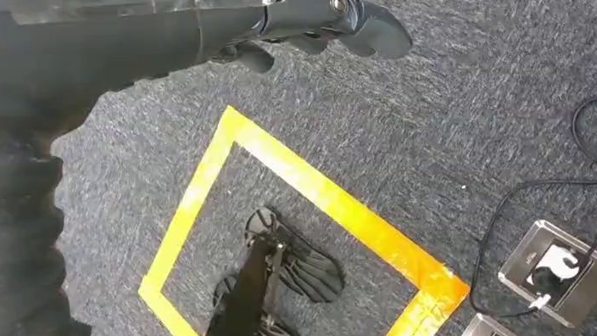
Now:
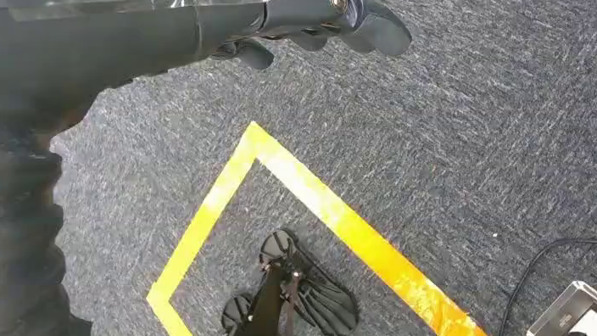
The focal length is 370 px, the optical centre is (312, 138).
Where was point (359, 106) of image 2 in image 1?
[328, 80]
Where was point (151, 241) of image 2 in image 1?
[138, 235]
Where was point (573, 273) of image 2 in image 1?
[535, 213]
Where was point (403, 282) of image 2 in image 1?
[382, 242]
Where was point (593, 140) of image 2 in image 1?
[543, 88]
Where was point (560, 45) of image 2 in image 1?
[508, 3]
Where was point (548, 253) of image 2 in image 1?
[511, 197]
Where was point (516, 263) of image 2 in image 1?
[484, 211]
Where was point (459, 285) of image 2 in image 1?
[434, 239]
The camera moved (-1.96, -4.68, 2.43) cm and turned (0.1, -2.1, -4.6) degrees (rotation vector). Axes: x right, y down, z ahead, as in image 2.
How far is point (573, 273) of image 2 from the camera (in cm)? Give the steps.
In image 1: (535, 213)
Lens distortion: small
Corrected for the turn = (535, 213) rotated by (-0.1, 2.1, 4.6) degrees = (547, 234)
Parallax in y = 234 - 273 = -39 px
Pixels from centre = 234 - 138 = 96 px
Depth = (focal length * move down - pixels from centre * move ahead) / parallax = (370 * (-4.68) - 96 * 2.43) / (-39) = (-1731.6 - 233.28) / (-39) = -1964.88 / (-39) = 50.4 cm
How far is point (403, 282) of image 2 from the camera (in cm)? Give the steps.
In image 1: (382, 242)
Lens distortion: small
Corrected for the turn = (382, 242) rotated by (-0.1, 2.1, 4.6) degrees = (387, 249)
Parallax in y = 249 - 282 = -33 px
Pixels from centre = 249 - 138 = 111 px
Depth = (focal length * move down - pixels from centre * move ahead) / parallax = (370 * (-4.68) - 111 * 2.43) / (-33) = (-1731.6 - 269.73) / (-33) = -2001.33 / (-33) = 60.6 cm
